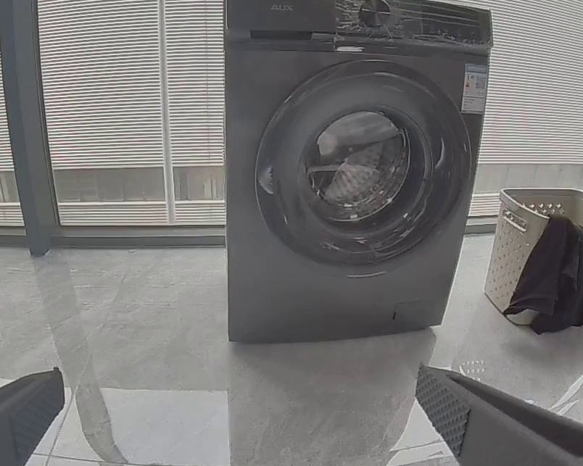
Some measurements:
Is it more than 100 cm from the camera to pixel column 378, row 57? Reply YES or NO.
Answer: NO
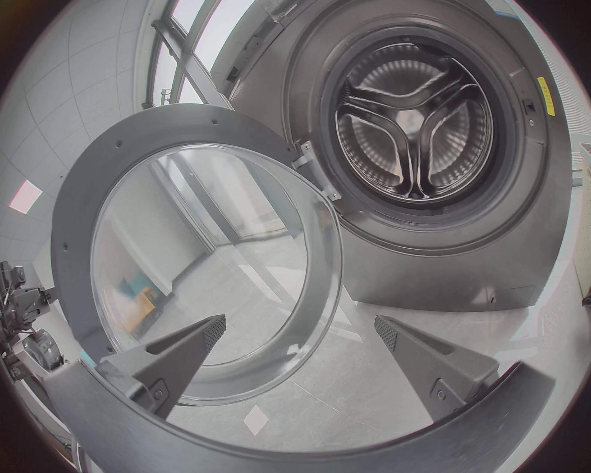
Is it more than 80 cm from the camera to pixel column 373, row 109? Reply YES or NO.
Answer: NO
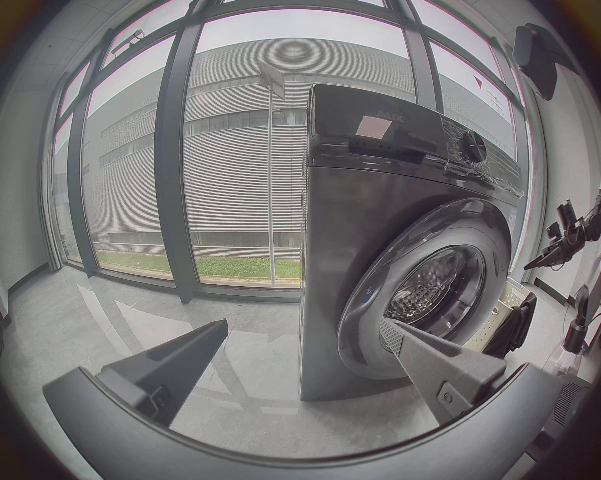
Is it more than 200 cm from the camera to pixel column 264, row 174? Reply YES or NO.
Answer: NO
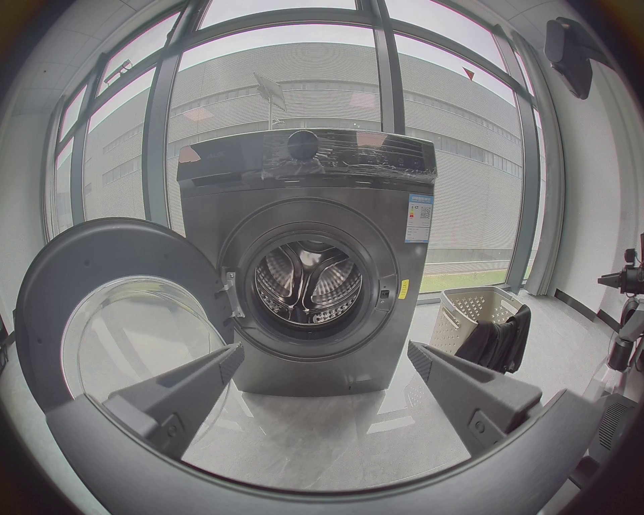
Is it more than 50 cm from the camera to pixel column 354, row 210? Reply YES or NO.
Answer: NO
